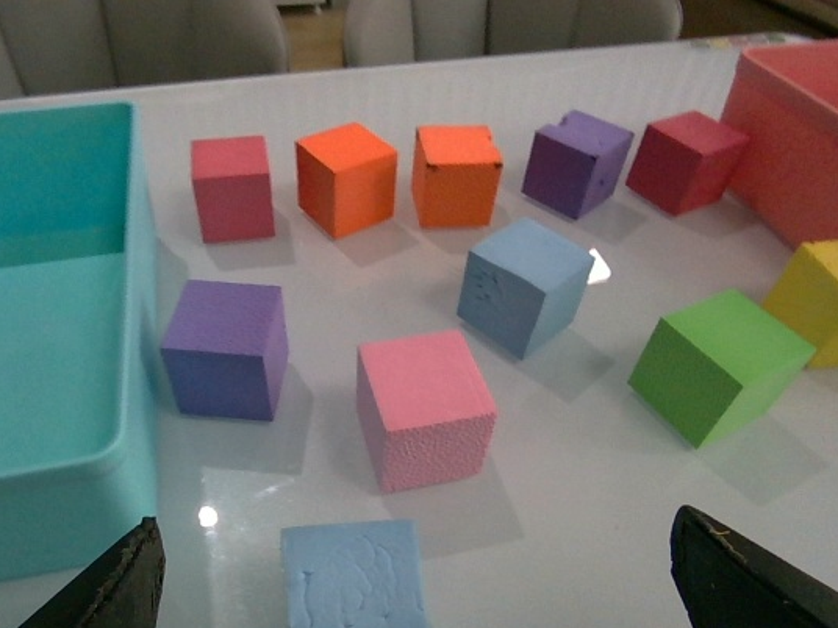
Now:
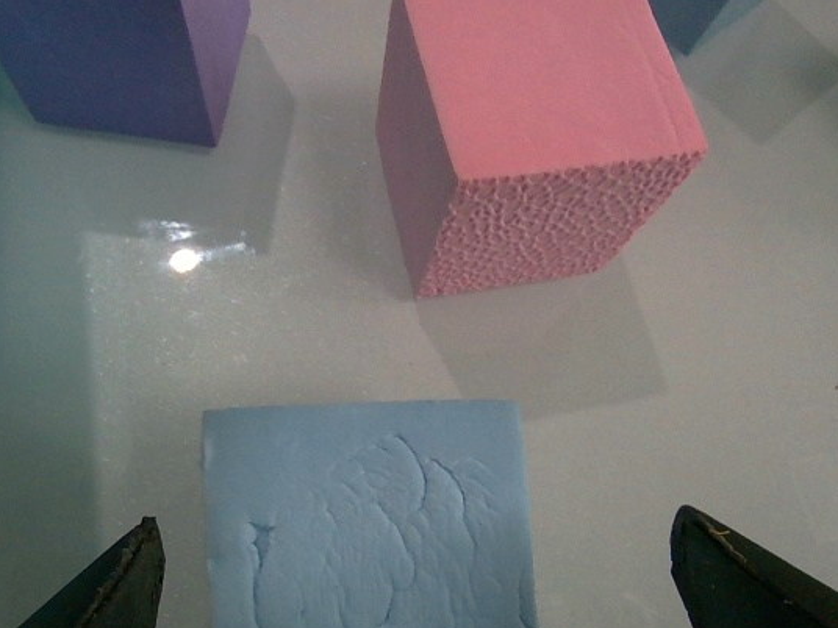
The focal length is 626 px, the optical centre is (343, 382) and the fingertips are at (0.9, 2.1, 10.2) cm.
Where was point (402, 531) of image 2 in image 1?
[366, 573]
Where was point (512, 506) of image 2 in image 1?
[412, 562]
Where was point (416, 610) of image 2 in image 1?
[373, 604]
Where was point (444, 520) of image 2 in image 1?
[384, 568]
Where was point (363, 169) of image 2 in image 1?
[351, 429]
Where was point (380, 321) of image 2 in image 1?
[364, 504]
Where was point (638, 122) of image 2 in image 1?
[464, 401]
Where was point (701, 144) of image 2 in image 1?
[494, 409]
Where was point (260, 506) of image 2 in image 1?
[306, 565]
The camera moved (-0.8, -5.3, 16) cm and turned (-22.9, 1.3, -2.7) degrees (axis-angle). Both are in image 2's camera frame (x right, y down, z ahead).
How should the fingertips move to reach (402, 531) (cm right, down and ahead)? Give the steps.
Same point in image 1: (366, 573)
Lens distortion: small
Corrected for the turn = (366, 573) rotated by (22.9, -1.3, 2.7) degrees = (348, 318)
Shift in y = 318 - 531 = -213 px
Pixels from centre = 318 - 382 = -64 px
Depth = (focal length · move down - pixels from centre · move ahead) / shift = (626 · (-5.3) - (-64) · 16) / (-213) = (-3317.8 - (-1024)) / (-213) = -2293.8 / (-213) = 10.8 cm
Right of the camera = (x - centre x) · depth / focal length = (402 - 343) · 10.8 / 626 = 1.0 cm
Down from the camera = (y - centre y) · depth / focal length = (531 - 382) · 10.8 / 626 = 2.6 cm
Offset = (right, down, depth) - fingertips = (1.0, 2.6, 10.8) - (0.9, 2.1, 10.2) = (0.1, 0.5, 0.6) cm
Between the fingers? yes
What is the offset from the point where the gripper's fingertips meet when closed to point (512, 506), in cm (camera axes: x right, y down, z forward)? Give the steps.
Same point in image 1: (412, 562)
Lens distortion: small
Corrected for the turn = (412, 562) rotated by (22.9, -1.3, 2.7) degrees = (393, 309)
Shift in y = 309 - 506 = -197 px
Pixels from centre = 309 - 382 = -73 px
Depth = (focal length · move down - pixels from centre · move ahead) / shift = (626 · (-5.3) - (-73) · 16) / (-197) = (-3317.8 - (-1168)) / (-197) = -2149.8 / (-197) = 10.9 cm
Right of the camera = (x - centre x) · depth / focal length = (512 - 343) · 10.9 / 626 = 2.9 cm
Down from the camera = (y - centre y) · depth / focal length = (506 - 382) · 10.9 / 626 = 2.2 cm
Offset = (right, down, depth) - fingertips = (2.9, 2.2, 10.9) - (0.9, 2.1, 10.2) = (2.0, 0.1, 0.7) cm
Between the fingers? maybe
